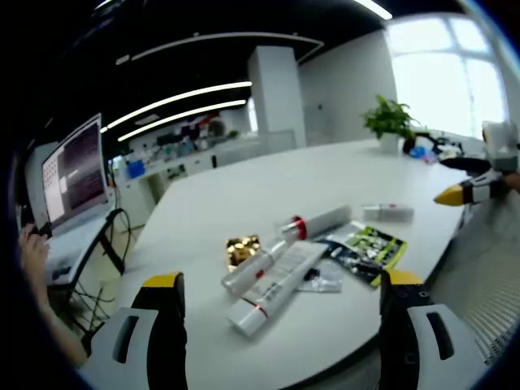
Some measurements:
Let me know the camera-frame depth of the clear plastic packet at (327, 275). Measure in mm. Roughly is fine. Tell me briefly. 224 mm, roughly.
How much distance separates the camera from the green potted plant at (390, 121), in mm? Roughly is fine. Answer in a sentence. The depth is 752 mm.
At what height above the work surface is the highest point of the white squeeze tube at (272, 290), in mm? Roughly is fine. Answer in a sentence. Its top is 30 mm up.
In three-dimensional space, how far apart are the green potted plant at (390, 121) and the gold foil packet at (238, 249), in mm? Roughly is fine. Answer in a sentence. The distance is about 1005 mm.
